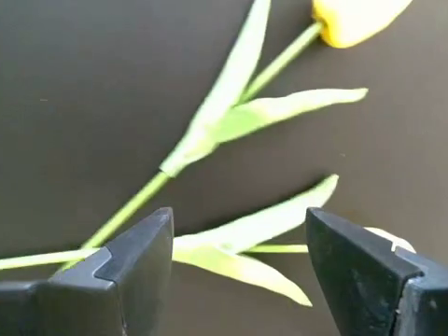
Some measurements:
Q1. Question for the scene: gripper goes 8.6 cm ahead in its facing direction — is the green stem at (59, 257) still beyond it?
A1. nope

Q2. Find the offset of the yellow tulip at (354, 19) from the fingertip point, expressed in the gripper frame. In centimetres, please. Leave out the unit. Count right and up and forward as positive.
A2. (+5.7, +7.2, +6.9)

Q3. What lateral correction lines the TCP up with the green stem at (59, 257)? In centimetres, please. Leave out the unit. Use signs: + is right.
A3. -9.5

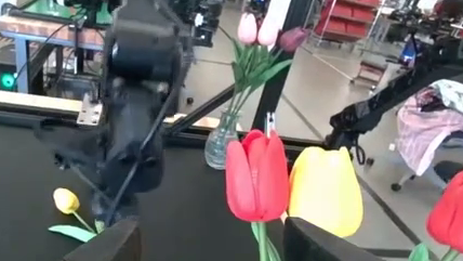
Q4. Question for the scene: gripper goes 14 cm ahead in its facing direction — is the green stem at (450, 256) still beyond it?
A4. nope

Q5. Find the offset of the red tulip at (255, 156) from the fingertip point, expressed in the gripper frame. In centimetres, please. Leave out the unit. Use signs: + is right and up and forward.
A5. (+2.4, +0.6, +6.6)

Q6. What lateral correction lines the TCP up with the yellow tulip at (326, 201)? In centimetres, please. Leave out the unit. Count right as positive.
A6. +5.6

